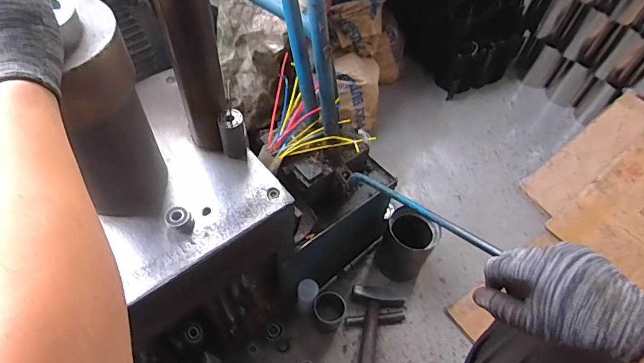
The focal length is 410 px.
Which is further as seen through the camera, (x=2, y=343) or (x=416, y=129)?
(x=416, y=129)

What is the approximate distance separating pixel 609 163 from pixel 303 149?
933 millimetres

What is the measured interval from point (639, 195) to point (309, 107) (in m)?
0.961

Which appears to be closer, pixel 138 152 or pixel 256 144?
pixel 138 152

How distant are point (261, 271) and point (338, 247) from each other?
239 mm

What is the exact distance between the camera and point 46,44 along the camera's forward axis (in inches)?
13.93

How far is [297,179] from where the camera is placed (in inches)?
30.65

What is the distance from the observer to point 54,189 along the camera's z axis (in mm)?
285

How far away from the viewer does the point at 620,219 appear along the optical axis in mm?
1111

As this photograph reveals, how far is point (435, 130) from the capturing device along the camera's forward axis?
53.90 inches

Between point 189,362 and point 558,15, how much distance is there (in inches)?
57.85

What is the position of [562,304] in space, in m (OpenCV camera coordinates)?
(0.213, 0.110, 0.368)

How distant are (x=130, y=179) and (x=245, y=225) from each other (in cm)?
16.8

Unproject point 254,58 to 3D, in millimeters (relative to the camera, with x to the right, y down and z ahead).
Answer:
(-133, -238, 819)

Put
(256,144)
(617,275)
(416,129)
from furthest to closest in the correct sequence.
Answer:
(416,129) > (256,144) > (617,275)

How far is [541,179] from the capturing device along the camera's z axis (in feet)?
4.018

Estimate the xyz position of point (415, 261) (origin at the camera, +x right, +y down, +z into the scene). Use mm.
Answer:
(221, 190, 978)

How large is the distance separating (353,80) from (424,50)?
0.392 meters

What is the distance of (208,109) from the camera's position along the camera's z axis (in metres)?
0.621

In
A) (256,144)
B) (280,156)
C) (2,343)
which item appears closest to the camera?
(2,343)

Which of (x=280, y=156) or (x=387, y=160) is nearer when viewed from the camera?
(x=280, y=156)

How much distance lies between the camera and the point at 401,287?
1.024m

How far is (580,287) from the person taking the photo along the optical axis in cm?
37.2
